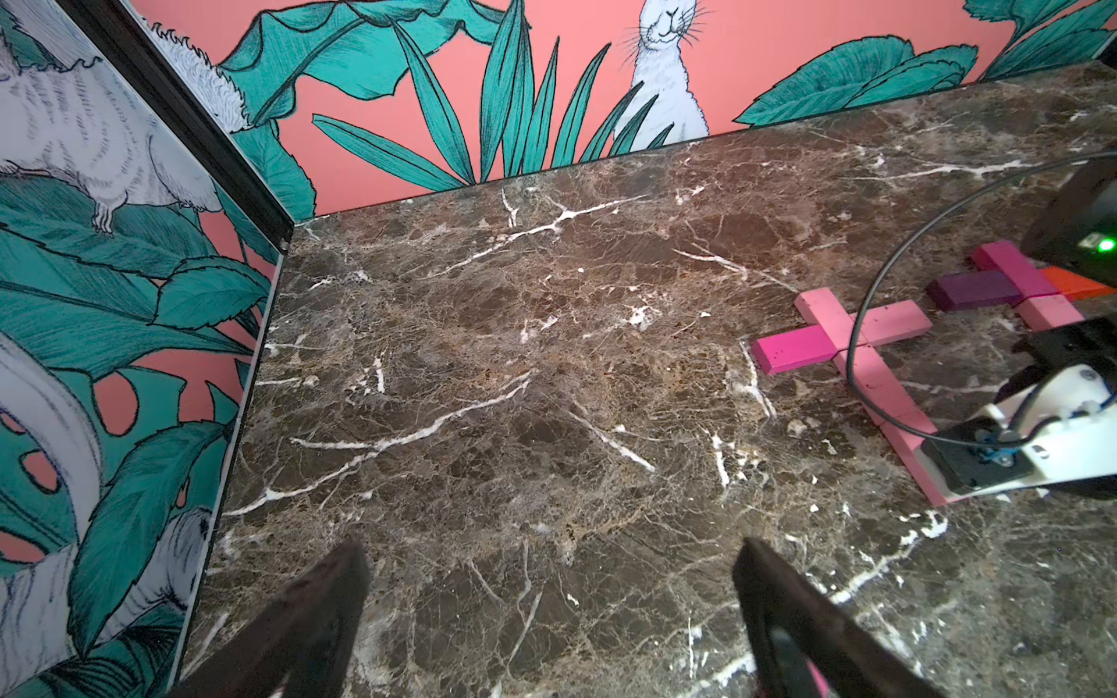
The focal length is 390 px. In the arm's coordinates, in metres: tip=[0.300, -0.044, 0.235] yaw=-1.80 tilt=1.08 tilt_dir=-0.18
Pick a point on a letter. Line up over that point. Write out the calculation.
Letter: at (845, 338)
Going straight down, the gripper lands at: (577, 603)
Error right in the picture: about 0.244 m
Error up in the picture: about 0.182 m
Picture right, in the arm's axes = (cos(yaw), sin(yaw)) = (cos(-1.80), sin(-1.80)) = (-0.227, -0.974)
Picture up, in the arm's axes = (-sin(yaw), cos(yaw)) = (0.974, -0.227)
Move = error right * picture right + error up * picture up = 0.244 * (-0.227, -0.974) + 0.182 * (0.974, -0.227) = (0.122, -0.279) m
Target = tip + move = (0.300, -0.044) + (0.122, -0.279) = (0.422, -0.323) m
Length of the move = sqrt(0.122^2 + (-0.279)^2) = 0.305 m
Lined up before the move (within 0.02 m)? 0.305 >= 0.02, so no
